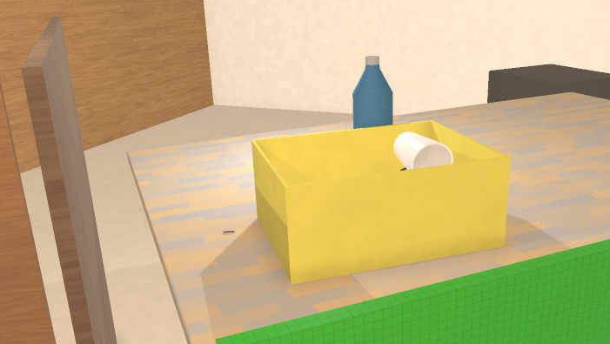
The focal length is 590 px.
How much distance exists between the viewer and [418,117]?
6.696 feet

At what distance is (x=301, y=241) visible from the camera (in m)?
0.95

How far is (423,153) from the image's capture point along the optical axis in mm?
1129

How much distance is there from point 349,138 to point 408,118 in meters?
0.85

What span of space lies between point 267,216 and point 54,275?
164.0 centimetres

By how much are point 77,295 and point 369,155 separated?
71.2 centimetres

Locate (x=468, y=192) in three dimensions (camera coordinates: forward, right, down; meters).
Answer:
(1.002, 0.282, 0.036)

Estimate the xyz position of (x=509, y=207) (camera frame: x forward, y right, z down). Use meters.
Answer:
(1.228, 0.433, 0.075)

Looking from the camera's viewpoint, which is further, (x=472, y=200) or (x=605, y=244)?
(x=472, y=200)

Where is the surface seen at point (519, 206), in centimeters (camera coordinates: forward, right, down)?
(123.0, 45.4, 7.4)

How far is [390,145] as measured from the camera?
1.26 m

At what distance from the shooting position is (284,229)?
963 mm

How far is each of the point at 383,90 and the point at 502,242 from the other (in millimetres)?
405

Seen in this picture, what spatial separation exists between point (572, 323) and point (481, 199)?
399mm

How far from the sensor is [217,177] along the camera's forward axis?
1.51 metres

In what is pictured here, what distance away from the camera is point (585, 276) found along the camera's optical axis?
2.029ft

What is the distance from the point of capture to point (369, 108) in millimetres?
1246

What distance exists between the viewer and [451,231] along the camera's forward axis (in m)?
1.02

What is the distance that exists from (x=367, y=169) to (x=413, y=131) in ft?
0.43
